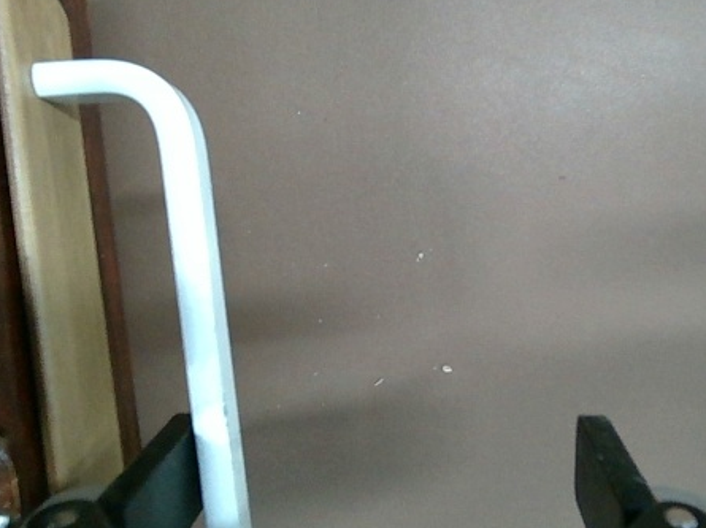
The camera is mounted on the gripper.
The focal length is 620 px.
Hey, is the white U-shaped bar handle at pixel column 189, row 289 within 5.5 centimeters of your fingertips right now? Return a boolean. false
